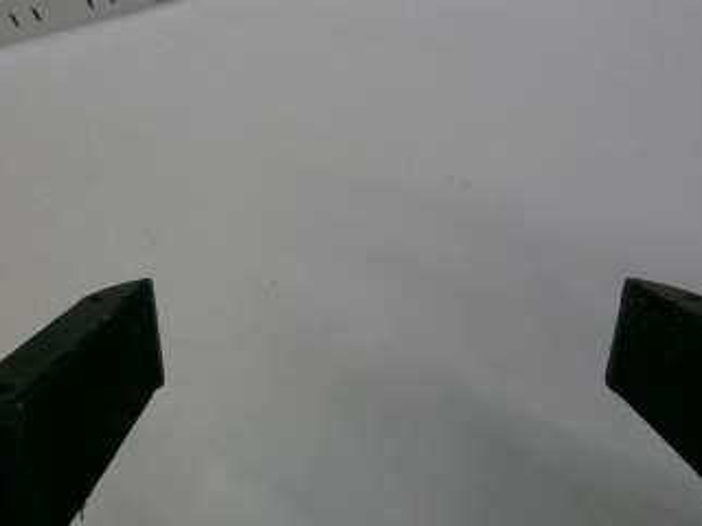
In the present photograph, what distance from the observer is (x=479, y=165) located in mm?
186

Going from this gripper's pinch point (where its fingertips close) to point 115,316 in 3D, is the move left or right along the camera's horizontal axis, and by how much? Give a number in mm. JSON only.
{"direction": "left", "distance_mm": 44}

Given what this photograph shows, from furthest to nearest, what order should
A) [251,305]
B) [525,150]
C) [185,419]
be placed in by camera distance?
1. [525,150]
2. [251,305]
3. [185,419]

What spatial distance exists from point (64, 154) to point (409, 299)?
17.1 cm

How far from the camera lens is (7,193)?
19.9 centimetres

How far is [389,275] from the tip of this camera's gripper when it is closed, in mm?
47

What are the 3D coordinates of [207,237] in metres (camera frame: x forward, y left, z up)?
(0.175, 0.053, 0.009)

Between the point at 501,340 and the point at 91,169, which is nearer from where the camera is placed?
the point at 501,340

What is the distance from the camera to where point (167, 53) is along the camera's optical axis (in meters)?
0.257

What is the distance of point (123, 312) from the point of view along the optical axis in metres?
0.077

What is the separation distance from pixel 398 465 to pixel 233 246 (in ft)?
0.306

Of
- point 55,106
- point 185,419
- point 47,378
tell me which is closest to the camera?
point 47,378

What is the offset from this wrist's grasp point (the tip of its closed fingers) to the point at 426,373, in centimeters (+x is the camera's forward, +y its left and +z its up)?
(2.5, -1.6, -2.5)

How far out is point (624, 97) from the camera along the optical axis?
0.667ft

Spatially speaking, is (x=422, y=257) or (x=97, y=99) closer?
(x=422, y=257)

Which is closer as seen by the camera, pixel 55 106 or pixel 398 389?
pixel 398 389

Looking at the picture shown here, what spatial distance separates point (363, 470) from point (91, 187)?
15.9cm

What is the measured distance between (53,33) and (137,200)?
175 mm

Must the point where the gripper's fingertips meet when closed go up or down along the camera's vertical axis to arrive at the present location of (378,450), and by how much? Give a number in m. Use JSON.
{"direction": "down", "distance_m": 0.043}

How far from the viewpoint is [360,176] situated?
188mm

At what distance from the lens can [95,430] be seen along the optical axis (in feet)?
0.227

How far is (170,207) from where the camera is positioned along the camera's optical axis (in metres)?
0.186

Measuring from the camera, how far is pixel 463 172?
0.185 metres

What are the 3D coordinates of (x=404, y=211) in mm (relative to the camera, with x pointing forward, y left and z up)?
(175, -20, 19)

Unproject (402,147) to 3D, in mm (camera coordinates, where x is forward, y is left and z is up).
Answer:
(196, -21, 47)

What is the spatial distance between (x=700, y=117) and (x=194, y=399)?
21.7 cm

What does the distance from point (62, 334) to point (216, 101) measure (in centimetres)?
18.2
